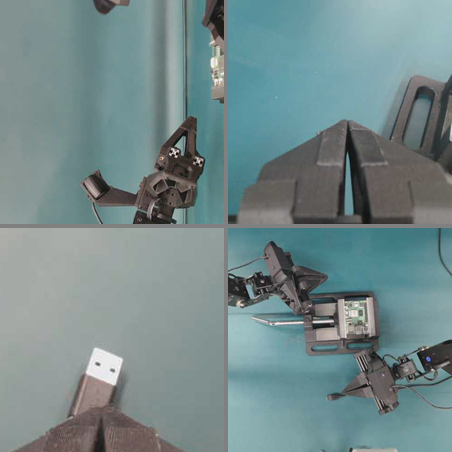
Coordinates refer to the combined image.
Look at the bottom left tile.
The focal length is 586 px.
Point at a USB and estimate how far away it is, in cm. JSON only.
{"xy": [97, 383], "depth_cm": 17.5}
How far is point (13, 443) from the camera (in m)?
0.198
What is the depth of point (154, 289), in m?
0.208
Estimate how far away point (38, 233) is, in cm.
20.9
